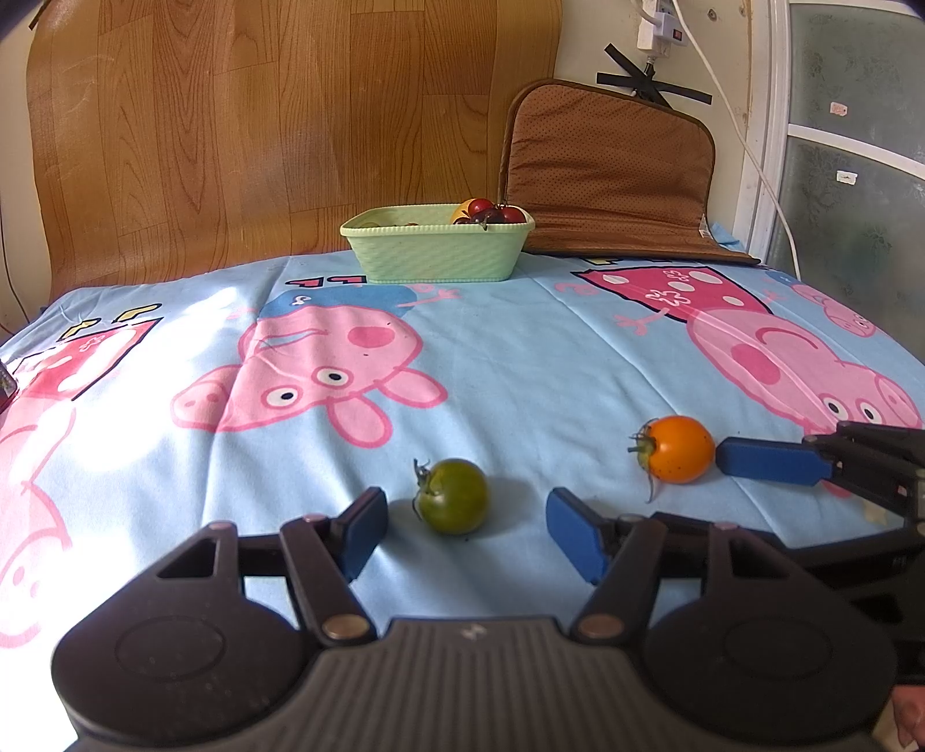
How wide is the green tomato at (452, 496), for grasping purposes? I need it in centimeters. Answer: 2.6cm
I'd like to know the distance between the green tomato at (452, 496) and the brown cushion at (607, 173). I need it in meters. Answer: 0.575m
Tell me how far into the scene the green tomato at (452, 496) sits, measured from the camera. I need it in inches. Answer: 5.7in
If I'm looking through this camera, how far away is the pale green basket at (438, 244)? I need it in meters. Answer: 0.341m
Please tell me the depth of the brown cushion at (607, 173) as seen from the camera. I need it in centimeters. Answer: 54.5cm
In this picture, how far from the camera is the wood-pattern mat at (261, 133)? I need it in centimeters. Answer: 40.9cm
